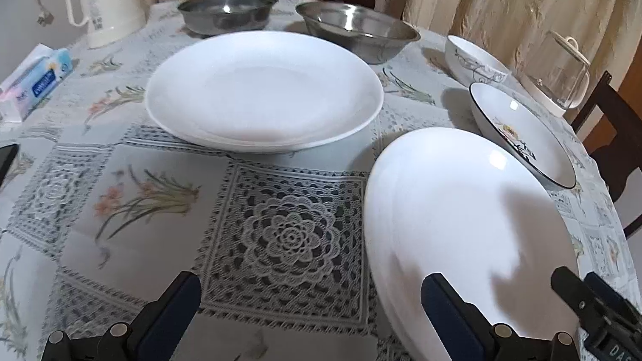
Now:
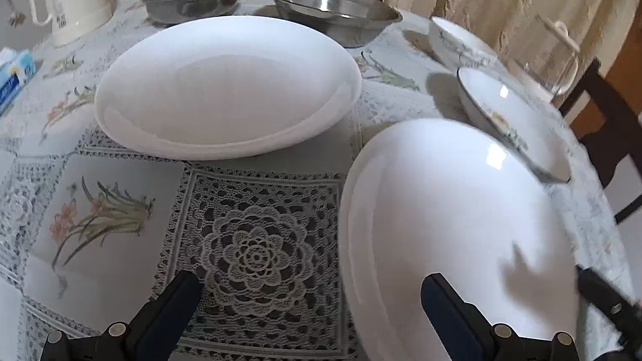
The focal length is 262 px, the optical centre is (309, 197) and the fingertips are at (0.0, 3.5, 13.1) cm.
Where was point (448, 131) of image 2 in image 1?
[458, 139]
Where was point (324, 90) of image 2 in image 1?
[350, 101]
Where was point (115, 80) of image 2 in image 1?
[162, 82]
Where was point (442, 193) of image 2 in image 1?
[451, 194]
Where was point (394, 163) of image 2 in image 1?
[409, 167]
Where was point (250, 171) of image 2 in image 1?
[287, 167]
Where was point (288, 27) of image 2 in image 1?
[317, 44]
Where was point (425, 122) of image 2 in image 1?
[437, 131]
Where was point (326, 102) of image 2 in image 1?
[352, 111]
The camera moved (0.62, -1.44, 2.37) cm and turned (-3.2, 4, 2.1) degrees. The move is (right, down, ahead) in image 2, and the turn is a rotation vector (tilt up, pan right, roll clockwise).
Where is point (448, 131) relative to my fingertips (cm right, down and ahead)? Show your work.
Match in image 1: (458, 139)
Lens distortion: too large to triangulate
Depth by eye ≈ 16.2 cm
Right of the camera ≈ 9.8 cm
Down from the camera ≈ -4.7 cm
Offset = (right, down, depth) - fingertips = (9.8, -4.7, 16.2) - (0.0, 3.5, 13.1) = (9.8, -8.2, 3.1) cm
Would the fingertips close on that exact spot? no
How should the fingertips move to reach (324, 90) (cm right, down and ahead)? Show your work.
Match in image 1: (350, 101)
Lens distortion: small
Without the rotation = (350, 101) rotated by (3.2, -4, -2.1) degrees = (328, 84)
Disparity in y = 84 - 90 = -6 px, too small to triangulate
Depth by eye ≈ 18.9 cm
Right of the camera ≈ 1.1 cm
Down from the camera ≈ -8.2 cm
Offset = (right, down, depth) - fingertips = (1.1, -8.2, 18.9) - (0.0, 3.5, 13.1) = (1.1, -11.7, 5.8) cm
Would the fingertips close on that exact spot? no
